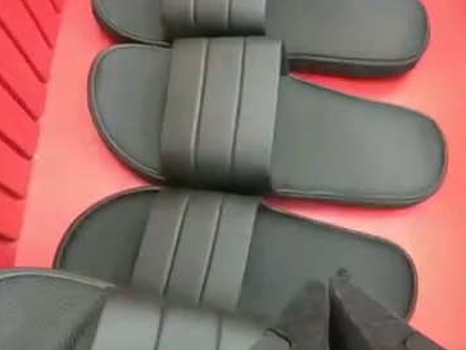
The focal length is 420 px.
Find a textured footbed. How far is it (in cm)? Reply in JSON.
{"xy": [357, 151], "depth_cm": 33.9}
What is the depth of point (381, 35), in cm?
37.0
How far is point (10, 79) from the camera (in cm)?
27.7
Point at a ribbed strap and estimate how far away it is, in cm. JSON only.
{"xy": [226, 70], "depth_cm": 30.0}
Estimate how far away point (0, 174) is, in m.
0.271
